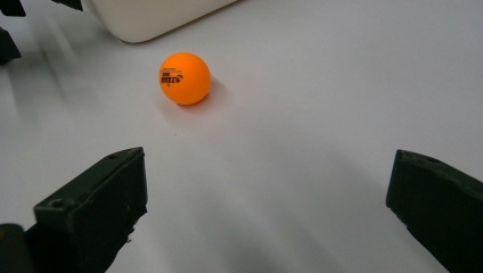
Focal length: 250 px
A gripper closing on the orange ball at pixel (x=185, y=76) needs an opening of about 37 mm.
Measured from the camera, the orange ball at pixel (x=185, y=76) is 179 mm away.
